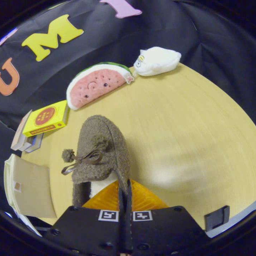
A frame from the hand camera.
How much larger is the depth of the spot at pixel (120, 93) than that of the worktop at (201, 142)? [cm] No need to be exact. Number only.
20
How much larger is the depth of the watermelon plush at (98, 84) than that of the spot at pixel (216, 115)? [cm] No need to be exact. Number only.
17
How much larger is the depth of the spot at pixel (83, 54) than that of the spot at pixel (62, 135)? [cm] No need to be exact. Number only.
8
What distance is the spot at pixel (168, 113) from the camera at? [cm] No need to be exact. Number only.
29
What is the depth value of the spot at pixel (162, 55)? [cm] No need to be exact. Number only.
32
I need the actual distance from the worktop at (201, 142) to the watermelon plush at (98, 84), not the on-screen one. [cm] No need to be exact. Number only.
40
